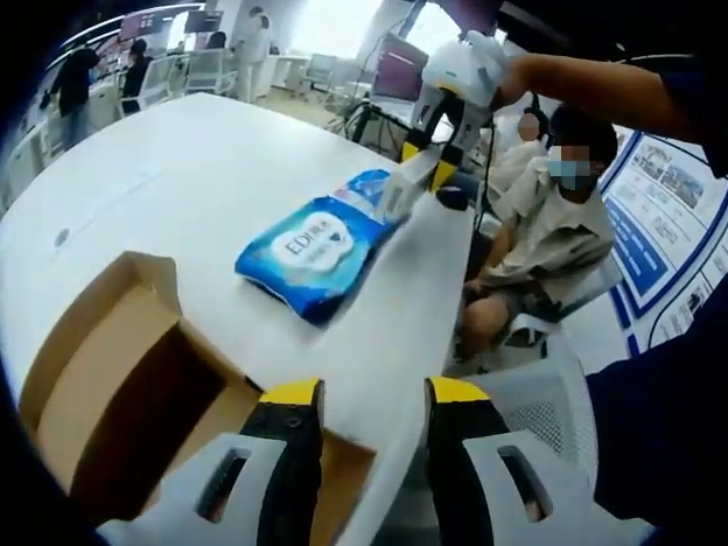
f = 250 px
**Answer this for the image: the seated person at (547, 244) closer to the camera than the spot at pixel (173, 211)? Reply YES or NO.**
NO

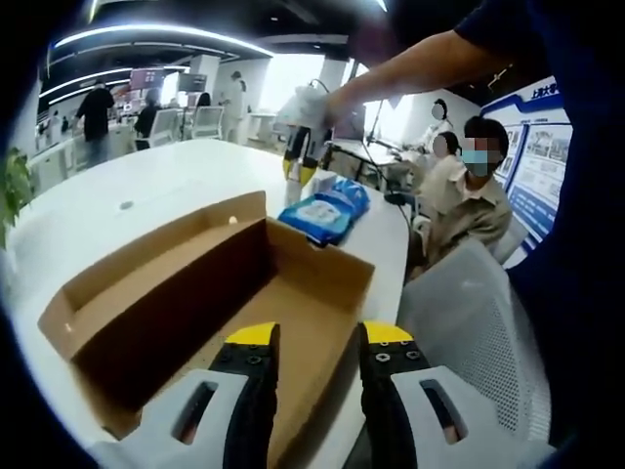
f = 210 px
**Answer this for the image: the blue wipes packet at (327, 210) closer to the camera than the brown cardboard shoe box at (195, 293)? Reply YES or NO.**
NO

